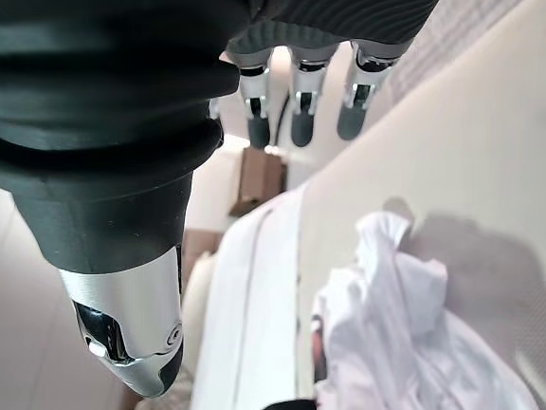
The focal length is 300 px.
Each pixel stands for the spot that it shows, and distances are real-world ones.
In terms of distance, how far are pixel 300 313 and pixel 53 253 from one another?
532 mm

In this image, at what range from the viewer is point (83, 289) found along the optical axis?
6.5 cm

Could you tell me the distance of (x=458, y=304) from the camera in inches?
12.12

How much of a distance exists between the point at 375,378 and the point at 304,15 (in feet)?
1.205

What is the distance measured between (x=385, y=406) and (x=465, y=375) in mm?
88

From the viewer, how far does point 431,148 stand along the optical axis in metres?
0.391

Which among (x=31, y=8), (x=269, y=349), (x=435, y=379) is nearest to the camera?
(x=31, y=8)

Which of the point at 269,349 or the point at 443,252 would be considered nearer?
the point at 443,252

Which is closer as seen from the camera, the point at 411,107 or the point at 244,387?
the point at 411,107

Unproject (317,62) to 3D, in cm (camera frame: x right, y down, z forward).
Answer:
(2.0, -6.6, 14.5)

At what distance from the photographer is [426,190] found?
376 millimetres

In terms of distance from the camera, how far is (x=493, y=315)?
28.6cm

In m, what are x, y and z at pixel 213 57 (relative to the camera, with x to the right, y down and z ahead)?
(-0.011, -0.027, 0.057)

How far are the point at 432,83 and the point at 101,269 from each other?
0.495 metres

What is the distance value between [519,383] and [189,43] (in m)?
0.351

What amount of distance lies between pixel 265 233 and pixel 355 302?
49.2 centimetres

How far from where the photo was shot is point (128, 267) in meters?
0.064

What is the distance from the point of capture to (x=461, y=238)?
1.076 ft

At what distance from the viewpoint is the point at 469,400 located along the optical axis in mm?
270

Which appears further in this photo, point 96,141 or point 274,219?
point 274,219

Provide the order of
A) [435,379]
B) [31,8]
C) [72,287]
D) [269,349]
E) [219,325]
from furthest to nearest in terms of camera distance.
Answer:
[219,325], [269,349], [435,379], [72,287], [31,8]

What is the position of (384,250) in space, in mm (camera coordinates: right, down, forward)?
(134, 54, 368)

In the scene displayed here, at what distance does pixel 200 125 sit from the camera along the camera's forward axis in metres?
0.061
